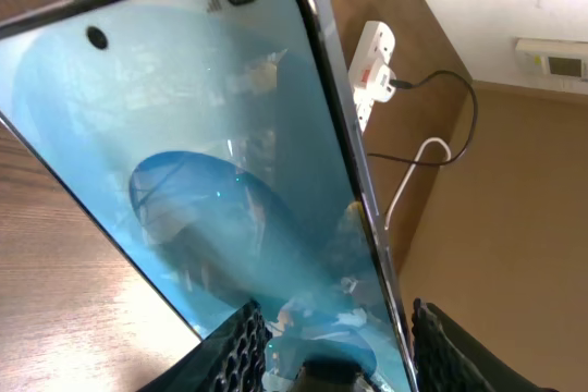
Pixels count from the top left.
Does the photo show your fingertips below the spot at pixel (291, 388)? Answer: no
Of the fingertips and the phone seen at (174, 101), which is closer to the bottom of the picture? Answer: the fingertips
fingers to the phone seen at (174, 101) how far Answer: 67 millimeters
